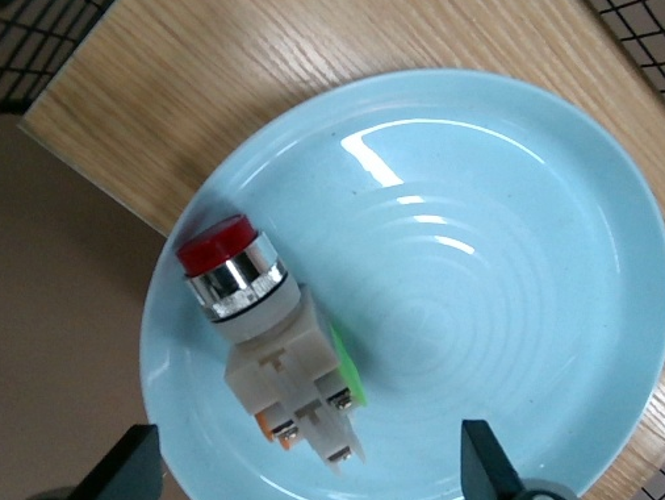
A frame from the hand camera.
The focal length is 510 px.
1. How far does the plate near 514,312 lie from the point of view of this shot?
19.2 cm
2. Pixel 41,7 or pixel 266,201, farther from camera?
pixel 266,201
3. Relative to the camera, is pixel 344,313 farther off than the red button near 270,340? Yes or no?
yes
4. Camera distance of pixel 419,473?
20.5 cm
